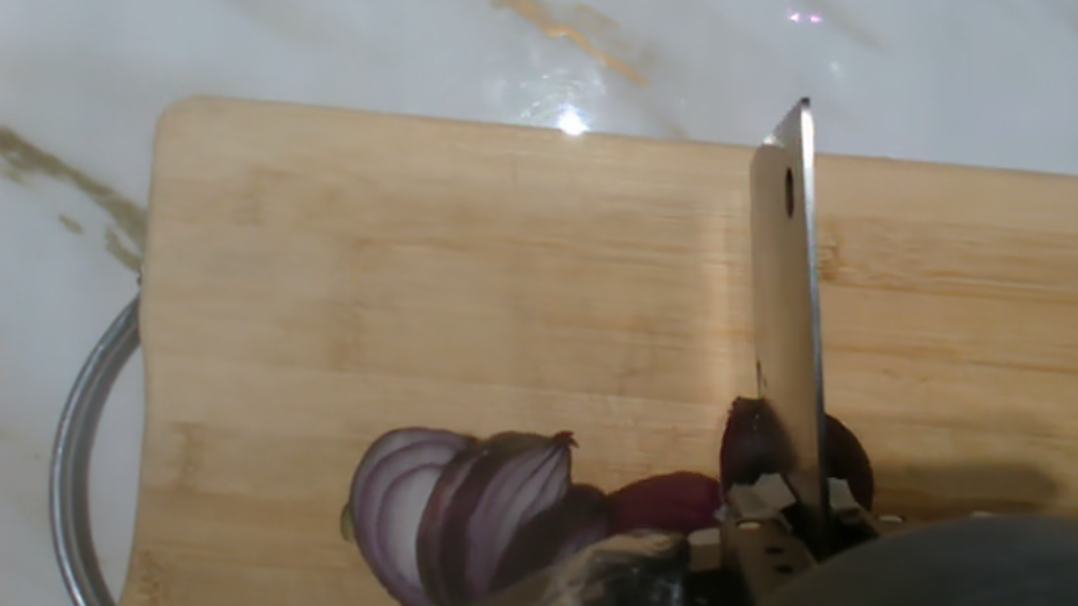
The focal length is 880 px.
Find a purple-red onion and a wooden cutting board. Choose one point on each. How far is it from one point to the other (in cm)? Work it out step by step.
Purple-red onion: at (404, 458), depth ≈ 25.5 cm
Wooden cutting board: at (464, 277), depth ≈ 26.4 cm
Offset across the image ≈ 5.5 cm
Depth offset = 26.4 - 25.5 = 0.9 cm
Straight-line distance = sqrt(offset across the image^2 + depth offset^2) = sqrt(5.5^2 + 0.9^2) = 5.6 cm
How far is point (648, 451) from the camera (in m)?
0.26
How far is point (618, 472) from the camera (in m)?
0.26
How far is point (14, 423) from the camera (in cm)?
28.2
